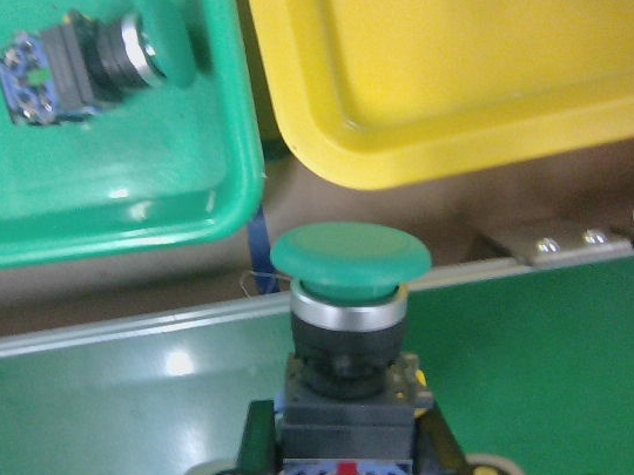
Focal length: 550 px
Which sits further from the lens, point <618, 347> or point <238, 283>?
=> Point <238, 283> is further away.
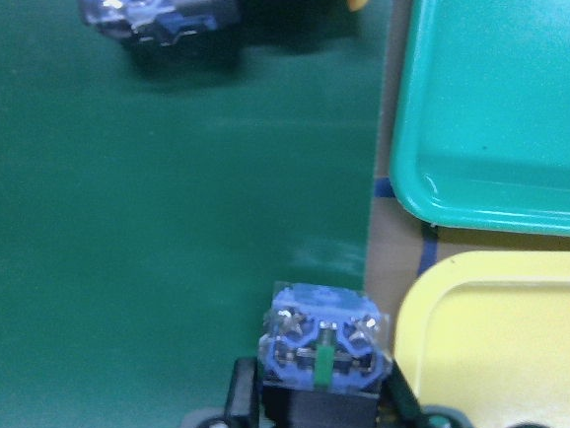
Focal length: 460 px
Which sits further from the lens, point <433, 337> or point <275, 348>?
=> Point <433, 337> is further away.
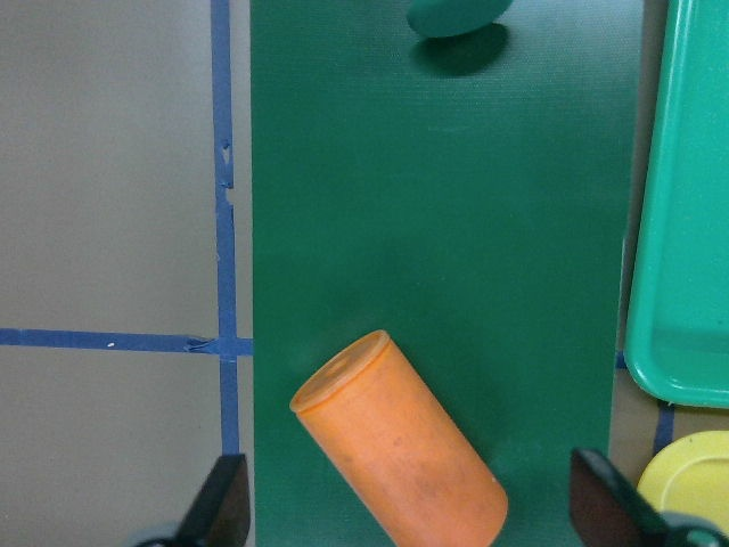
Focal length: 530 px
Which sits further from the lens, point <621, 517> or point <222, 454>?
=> Point <222, 454> is further away.
